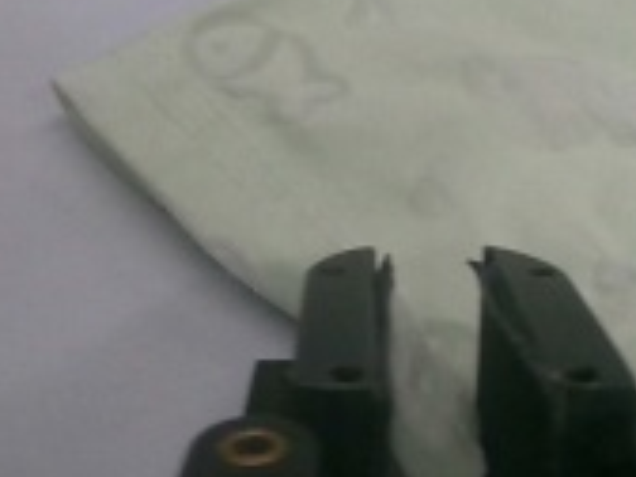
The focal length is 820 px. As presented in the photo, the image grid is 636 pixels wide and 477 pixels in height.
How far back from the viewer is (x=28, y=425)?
103 millimetres

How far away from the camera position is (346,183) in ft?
0.373

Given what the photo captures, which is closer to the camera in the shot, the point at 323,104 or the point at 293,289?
the point at 293,289

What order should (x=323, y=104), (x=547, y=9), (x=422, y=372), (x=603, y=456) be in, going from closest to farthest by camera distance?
(x=603, y=456) < (x=422, y=372) < (x=323, y=104) < (x=547, y=9)

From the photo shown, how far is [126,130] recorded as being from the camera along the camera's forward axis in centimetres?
11.5

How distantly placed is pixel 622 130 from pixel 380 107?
1.48 inches

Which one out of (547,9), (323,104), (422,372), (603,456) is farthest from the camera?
(547,9)

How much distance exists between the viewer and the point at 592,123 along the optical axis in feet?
0.413

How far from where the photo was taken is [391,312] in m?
0.101

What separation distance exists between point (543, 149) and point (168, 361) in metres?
0.062

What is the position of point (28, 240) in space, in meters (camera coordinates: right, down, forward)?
(-0.041, 0.000, 0.118)

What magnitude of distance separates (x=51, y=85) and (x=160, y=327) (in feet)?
0.154

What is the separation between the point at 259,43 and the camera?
0.424ft

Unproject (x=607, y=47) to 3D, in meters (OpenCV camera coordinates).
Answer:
(0.050, -0.033, 0.140)

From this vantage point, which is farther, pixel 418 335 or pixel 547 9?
pixel 547 9

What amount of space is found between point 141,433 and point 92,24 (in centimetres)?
7.3

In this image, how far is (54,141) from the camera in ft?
0.417

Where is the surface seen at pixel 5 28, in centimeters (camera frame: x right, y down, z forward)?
(-5.1, -3.5, 13.9)

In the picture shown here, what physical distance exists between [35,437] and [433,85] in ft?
0.250

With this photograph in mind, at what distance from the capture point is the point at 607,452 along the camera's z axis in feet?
0.229

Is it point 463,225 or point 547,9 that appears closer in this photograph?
point 463,225

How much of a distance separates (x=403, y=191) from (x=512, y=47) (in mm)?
41

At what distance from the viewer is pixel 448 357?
98 mm
